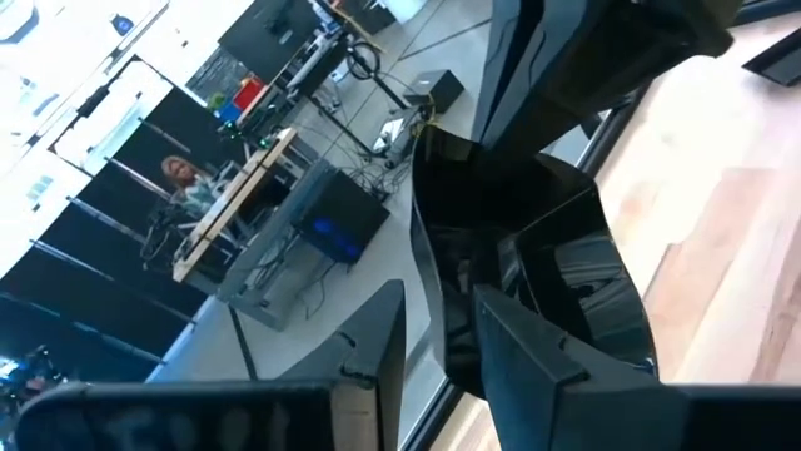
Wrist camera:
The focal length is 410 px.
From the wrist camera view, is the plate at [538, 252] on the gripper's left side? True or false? false
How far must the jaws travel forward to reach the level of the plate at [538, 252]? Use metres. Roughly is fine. 0.04 meters
